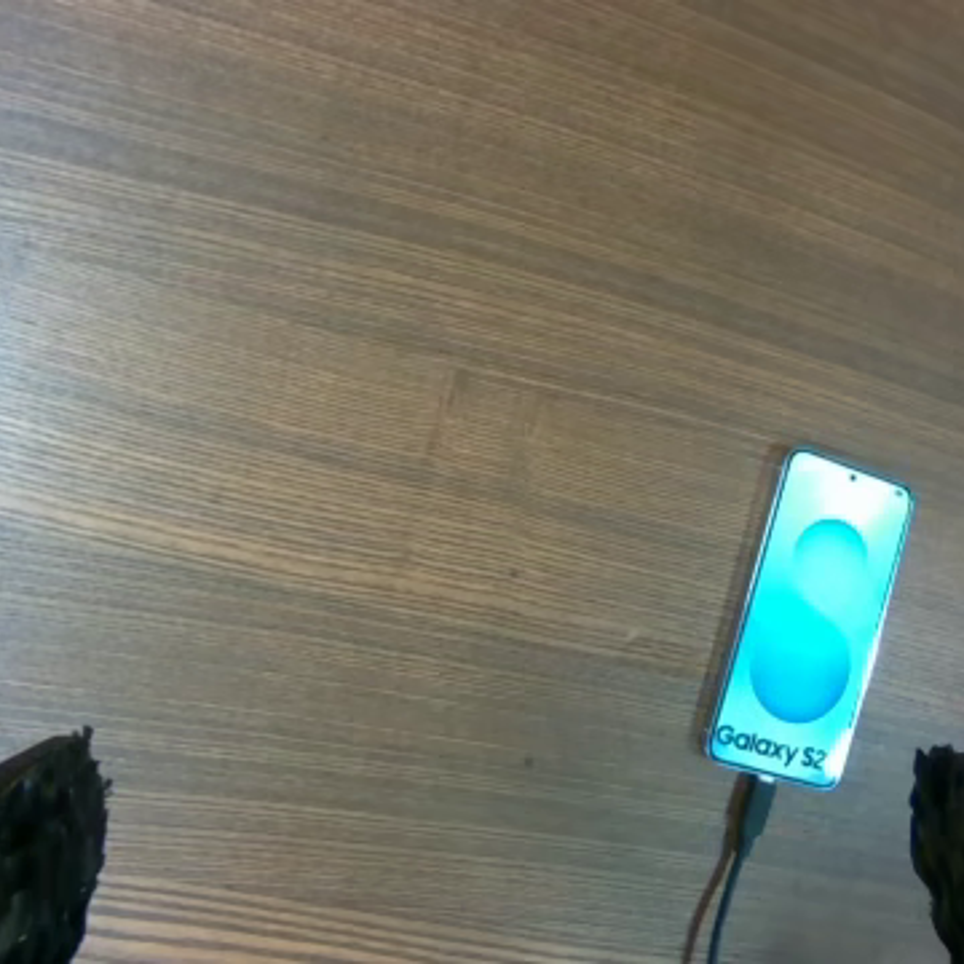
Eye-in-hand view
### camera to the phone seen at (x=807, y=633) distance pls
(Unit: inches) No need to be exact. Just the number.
16

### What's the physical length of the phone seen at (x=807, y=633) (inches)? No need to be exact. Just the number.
6

